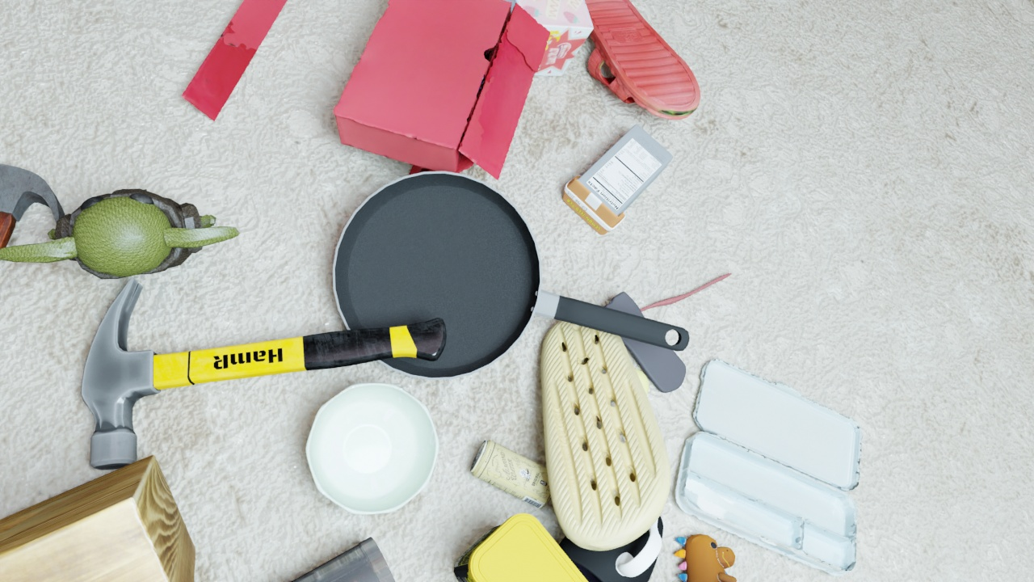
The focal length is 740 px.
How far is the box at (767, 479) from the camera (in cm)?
80.9
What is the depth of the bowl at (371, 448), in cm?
68.4
